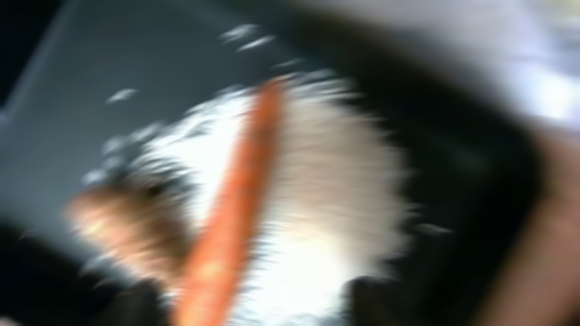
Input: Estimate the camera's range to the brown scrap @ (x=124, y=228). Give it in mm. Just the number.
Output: 182
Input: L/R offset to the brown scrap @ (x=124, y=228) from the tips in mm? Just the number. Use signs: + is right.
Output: -68
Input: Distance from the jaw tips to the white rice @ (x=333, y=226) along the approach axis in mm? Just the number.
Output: 87
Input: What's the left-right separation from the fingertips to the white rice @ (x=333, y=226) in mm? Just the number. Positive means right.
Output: 43
